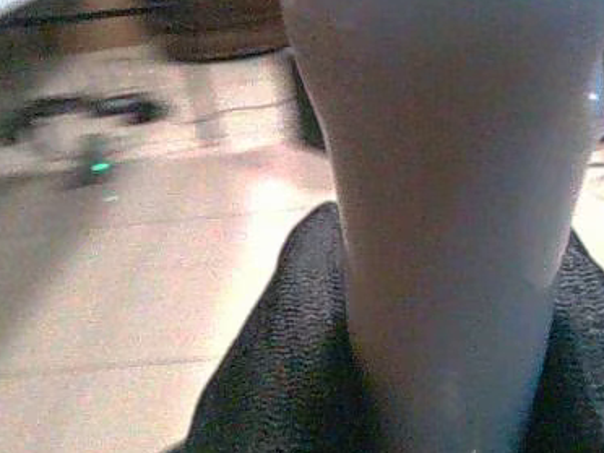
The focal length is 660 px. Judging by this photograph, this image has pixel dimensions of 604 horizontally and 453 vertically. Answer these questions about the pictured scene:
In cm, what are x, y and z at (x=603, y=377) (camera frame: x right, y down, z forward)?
(2.7, 1.4, 5.8)

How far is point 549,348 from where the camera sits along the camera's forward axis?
63 millimetres

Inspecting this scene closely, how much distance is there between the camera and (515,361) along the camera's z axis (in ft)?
0.190

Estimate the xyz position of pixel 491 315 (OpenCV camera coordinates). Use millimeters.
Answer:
(16, 8, 55)

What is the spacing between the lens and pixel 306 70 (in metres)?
0.060

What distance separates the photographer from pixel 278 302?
68mm

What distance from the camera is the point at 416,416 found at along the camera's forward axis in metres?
0.061

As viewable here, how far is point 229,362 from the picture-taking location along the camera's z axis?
66 mm

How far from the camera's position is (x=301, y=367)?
2.41 inches

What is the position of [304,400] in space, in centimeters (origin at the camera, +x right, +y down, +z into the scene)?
(0.0, 1.5, 5.9)

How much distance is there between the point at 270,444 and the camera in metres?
0.056

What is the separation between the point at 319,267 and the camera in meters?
0.070
